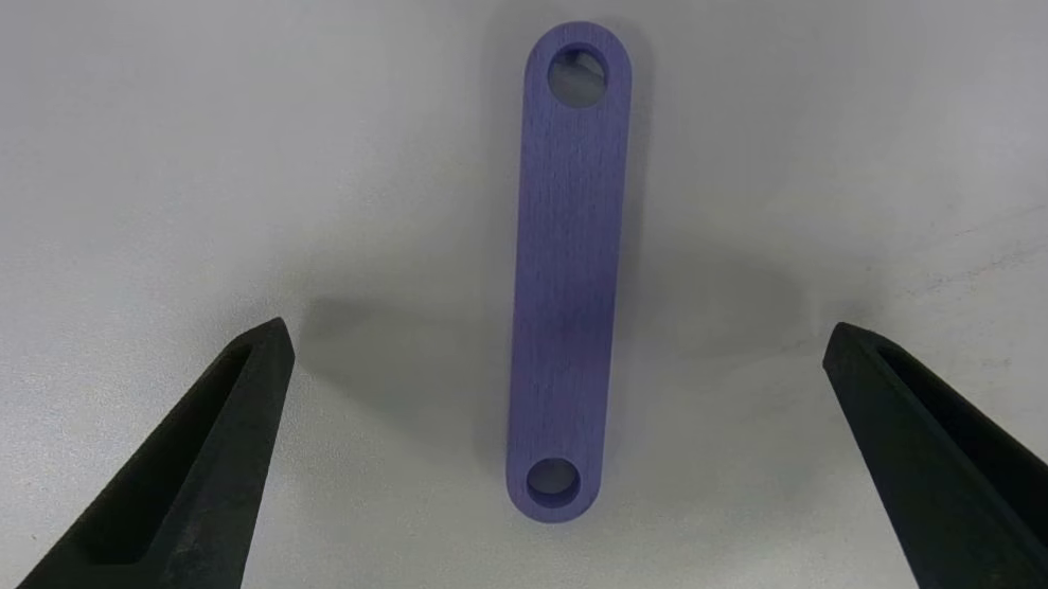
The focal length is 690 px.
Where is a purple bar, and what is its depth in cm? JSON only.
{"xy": [566, 275], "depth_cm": 12.0}
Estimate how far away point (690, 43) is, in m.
0.12
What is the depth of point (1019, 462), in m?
0.09
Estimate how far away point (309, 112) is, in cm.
12.3
